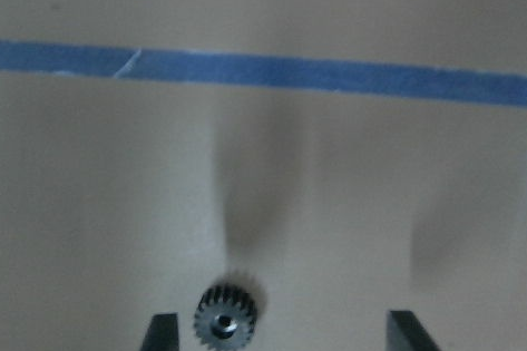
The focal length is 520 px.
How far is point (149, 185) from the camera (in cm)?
18.0
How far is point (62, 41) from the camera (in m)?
0.17
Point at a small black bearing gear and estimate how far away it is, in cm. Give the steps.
Location: (226, 314)
Endpoints: (195, 313), (254, 323)
Span in pixels = sqrt((254 - 195)^2 + (323 - 313)^2) = 60 px
True span: about 2.1 cm
Distance from the camera = focal length * true span / span in pixels = 520 * 2.1 / 60 = 18.2 cm
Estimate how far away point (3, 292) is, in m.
0.20
